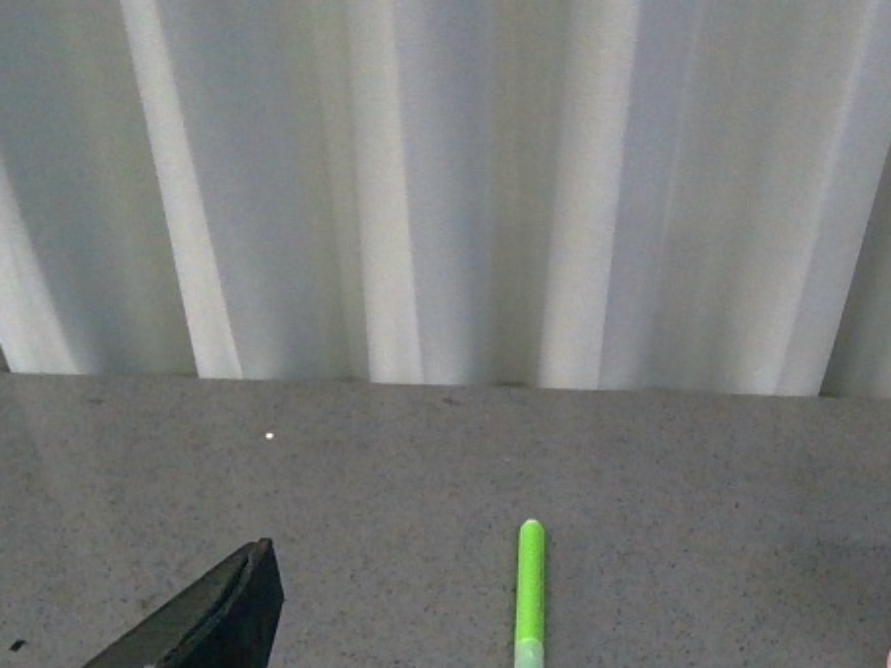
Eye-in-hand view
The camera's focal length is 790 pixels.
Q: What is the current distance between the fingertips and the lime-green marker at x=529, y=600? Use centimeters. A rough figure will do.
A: 35 cm
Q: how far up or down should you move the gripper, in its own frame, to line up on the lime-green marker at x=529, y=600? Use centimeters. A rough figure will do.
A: down 25 cm
